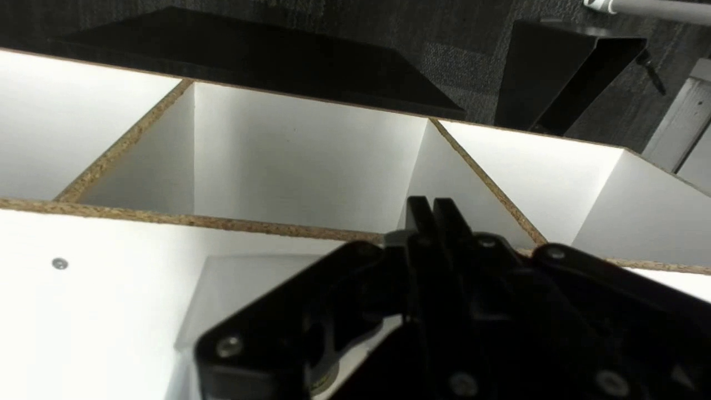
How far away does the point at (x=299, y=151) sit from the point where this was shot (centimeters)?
53.3 cm
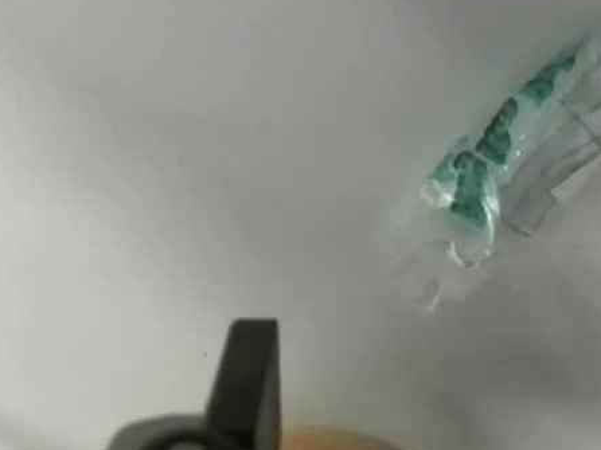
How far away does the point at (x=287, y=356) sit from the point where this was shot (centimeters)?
26.0 cm
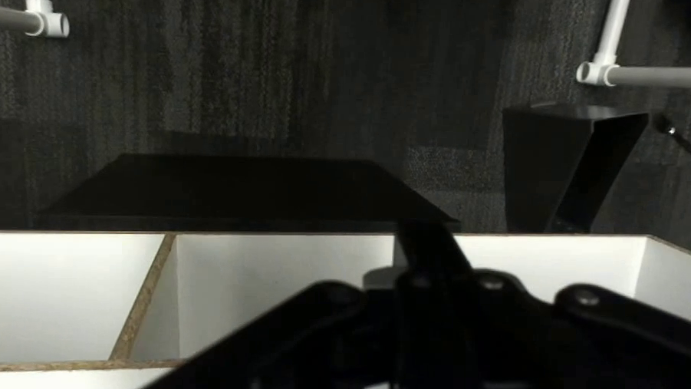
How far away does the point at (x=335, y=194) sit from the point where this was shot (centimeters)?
83.2 cm
